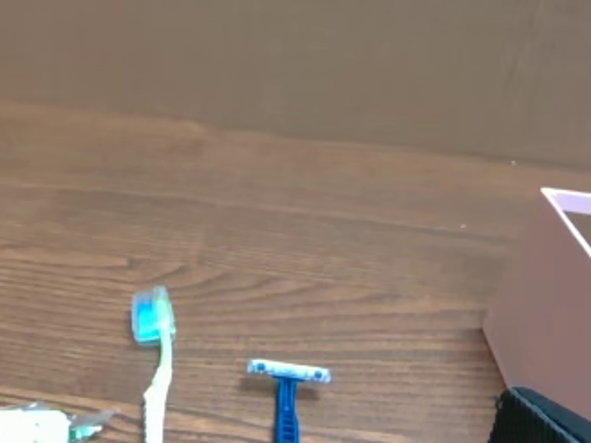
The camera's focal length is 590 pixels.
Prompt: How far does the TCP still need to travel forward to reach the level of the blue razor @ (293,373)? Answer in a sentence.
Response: In the gripper's forward direction, the gap from the tips to the blue razor @ (293,373) measures 16.9 centimetres.

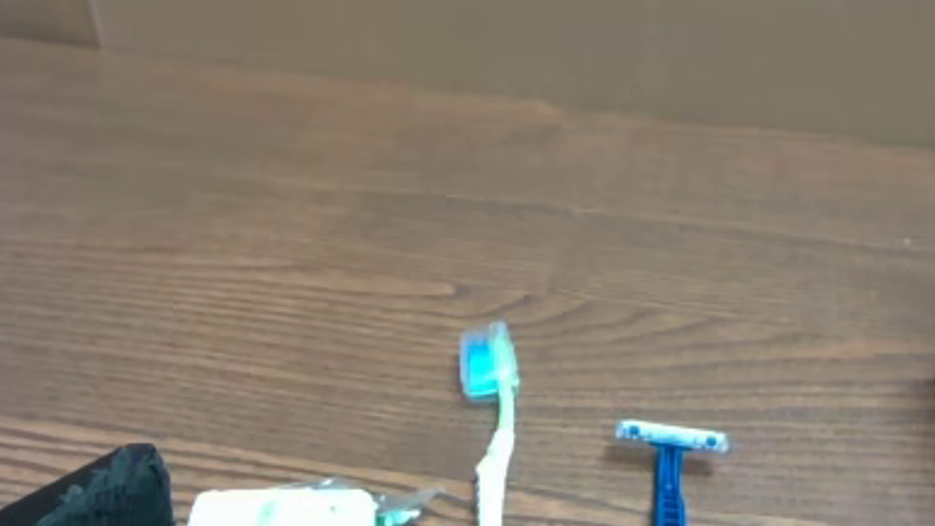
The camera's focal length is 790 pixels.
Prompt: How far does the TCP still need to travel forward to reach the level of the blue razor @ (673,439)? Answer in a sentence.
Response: In the gripper's forward direction, the gap from the tips to the blue razor @ (673,439) measures 16.8 centimetres.

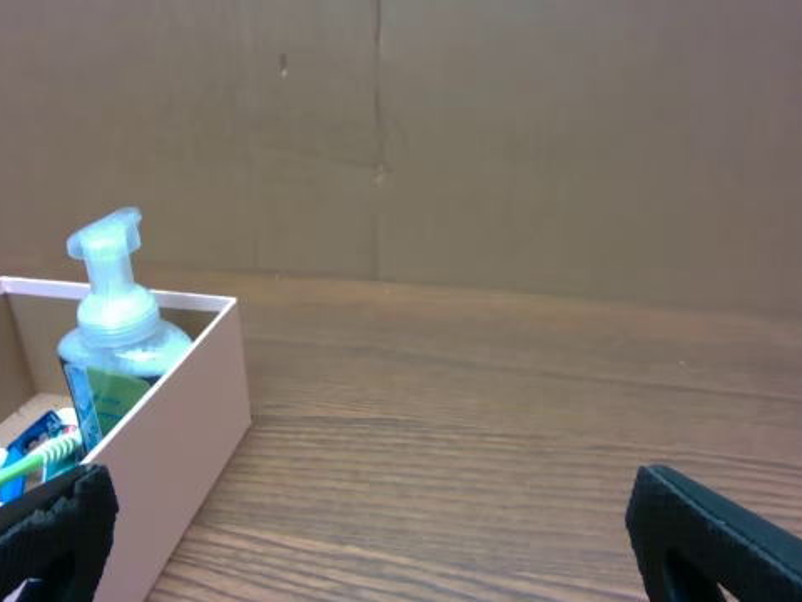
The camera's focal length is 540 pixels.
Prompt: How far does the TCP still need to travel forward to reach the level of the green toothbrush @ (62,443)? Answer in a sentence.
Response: In the gripper's forward direction, the gap from the tips to the green toothbrush @ (62,443) measures 18.5 centimetres.

